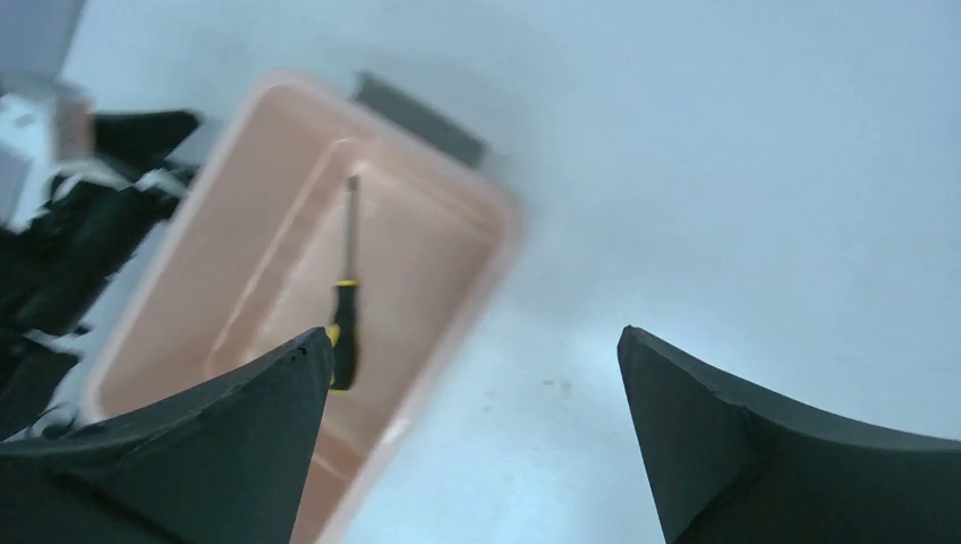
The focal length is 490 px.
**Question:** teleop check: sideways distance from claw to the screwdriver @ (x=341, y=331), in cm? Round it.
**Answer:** Left by 13 cm.

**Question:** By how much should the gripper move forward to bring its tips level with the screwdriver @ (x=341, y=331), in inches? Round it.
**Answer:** 7 in.

